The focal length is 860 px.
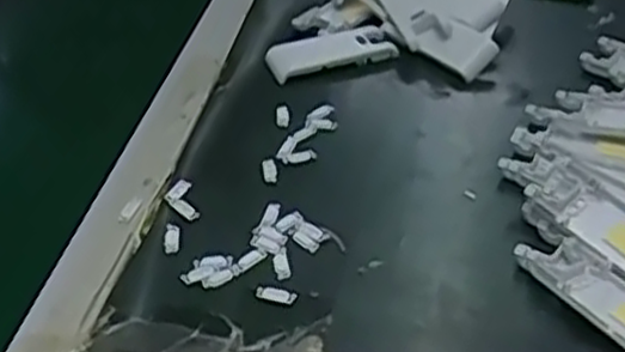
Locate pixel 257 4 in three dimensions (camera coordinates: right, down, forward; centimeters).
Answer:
(-4.8, -14.9, 75.1)

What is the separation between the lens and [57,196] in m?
1.49

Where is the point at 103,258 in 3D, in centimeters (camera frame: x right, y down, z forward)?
(-12.9, 5.1, 53.2)

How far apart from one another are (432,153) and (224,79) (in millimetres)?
178

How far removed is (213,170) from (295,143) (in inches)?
2.53

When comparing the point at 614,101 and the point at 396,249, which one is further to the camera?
the point at 614,101

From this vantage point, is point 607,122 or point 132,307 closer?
point 132,307

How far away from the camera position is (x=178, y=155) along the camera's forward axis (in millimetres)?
613

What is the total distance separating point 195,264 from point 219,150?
10.7cm

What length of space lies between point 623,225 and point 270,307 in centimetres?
21.6

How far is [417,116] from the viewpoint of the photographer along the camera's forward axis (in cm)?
65.5

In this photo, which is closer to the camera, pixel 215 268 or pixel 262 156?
pixel 215 268

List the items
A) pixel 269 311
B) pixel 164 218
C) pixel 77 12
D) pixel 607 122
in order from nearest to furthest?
pixel 269 311, pixel 164 218, pixel 607 122, pixel 77 12

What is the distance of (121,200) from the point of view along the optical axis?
0.57 meters

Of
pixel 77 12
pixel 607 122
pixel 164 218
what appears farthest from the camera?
pixel 77 12

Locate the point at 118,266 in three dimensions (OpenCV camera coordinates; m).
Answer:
(-0.119, 0.055, 0.528)

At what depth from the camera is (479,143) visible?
616 millimetres

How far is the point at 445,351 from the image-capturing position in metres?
0.47

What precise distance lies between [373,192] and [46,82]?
3.119 ft

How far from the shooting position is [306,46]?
27.92 inches

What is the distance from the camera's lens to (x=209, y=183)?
1.929ft

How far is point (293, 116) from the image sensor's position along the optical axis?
0.65m

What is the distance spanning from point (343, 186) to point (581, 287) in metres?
0.17
